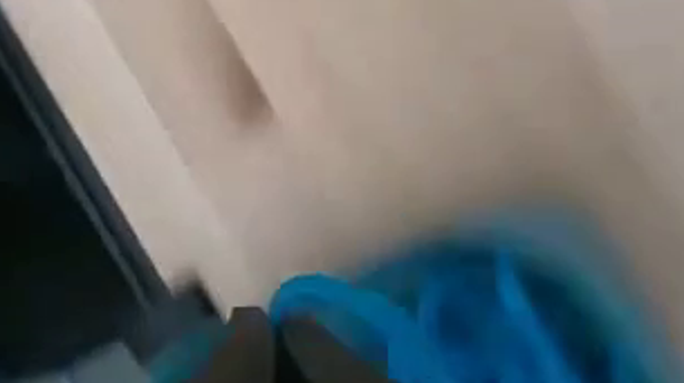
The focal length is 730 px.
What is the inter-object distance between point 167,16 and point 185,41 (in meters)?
0.01

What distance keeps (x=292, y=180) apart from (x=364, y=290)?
0.155 ft

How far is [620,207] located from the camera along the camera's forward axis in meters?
0.22

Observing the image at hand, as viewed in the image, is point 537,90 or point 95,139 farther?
point 95,139

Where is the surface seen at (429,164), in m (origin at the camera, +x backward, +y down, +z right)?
(-0.236, -0.008, 0.026)

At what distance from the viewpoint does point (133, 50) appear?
27.0cm

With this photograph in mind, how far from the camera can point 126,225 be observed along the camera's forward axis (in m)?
0.30

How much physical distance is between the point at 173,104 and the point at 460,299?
5.03 inches

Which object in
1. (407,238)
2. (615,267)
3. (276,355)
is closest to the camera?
(276,355)

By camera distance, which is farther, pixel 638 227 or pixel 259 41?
pixel 259 41

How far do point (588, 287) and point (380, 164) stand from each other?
7.1cm

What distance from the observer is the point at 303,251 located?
26.6 cm

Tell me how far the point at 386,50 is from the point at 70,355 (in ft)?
2.11

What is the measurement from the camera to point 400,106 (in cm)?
23.4

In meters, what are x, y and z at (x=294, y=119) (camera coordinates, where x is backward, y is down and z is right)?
(-0.251, -0.024, -0.017)

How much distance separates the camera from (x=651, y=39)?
0.662 feet

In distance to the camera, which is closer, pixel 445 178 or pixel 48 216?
pixel 445 178

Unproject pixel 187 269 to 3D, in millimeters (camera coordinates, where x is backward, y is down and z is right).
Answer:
(-293, 32, -64)

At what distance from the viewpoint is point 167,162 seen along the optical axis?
0.28m

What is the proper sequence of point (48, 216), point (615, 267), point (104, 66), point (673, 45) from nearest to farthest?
point (673, 45) → point (615, 267) → point (104, 66) → point (48, 216)

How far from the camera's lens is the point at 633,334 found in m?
0.22

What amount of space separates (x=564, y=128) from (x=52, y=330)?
64.2 centimetres

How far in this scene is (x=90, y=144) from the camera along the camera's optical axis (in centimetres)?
29.5
